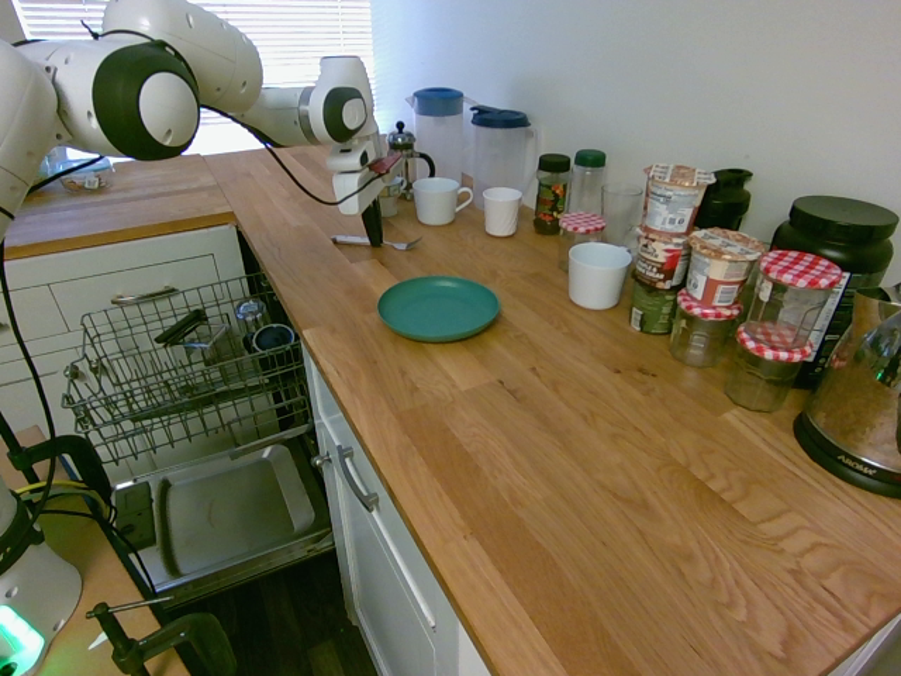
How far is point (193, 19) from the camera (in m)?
0.594
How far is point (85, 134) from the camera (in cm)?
52.9
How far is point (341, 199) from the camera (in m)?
0.973
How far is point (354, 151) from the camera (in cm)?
96.2
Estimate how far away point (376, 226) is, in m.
1.082
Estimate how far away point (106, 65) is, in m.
0.493
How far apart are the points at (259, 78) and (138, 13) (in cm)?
15.6
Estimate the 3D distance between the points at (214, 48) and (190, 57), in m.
0.033
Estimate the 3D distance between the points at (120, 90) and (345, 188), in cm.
48.5
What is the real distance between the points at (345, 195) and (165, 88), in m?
0.459
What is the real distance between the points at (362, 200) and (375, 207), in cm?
7.5
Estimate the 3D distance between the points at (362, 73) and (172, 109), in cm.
47.5
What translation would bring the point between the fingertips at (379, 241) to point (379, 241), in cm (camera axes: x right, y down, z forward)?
0.2, 0.2, -1.3
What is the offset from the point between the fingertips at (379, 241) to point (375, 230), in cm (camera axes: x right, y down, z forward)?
-0.4, -1.7, -3.2
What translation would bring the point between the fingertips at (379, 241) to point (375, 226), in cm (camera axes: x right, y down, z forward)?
-0.3, -2.4, -3.9
